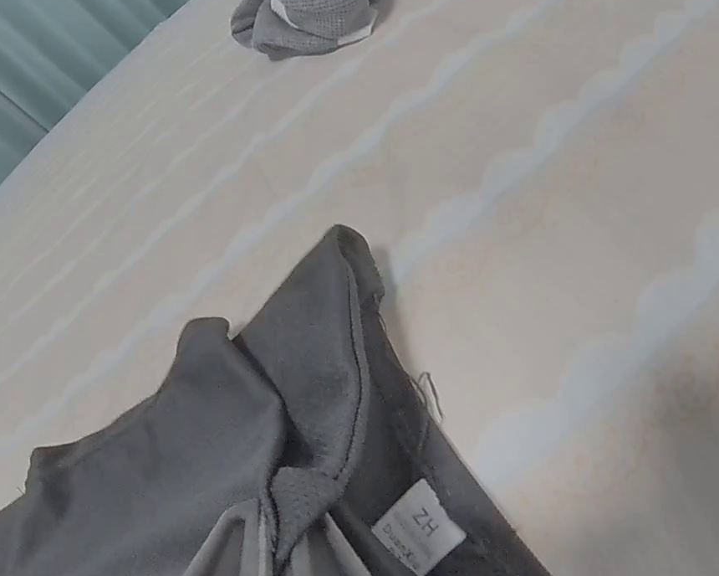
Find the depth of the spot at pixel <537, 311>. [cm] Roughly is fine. Looks like 13 cm.
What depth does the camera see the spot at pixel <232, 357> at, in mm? It's about 147 mm away.
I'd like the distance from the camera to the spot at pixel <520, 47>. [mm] Looks like 199 mm.
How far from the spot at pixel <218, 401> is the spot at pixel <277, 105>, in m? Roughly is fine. Around 0.22 m.
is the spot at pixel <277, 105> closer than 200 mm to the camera no
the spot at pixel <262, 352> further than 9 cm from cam yes
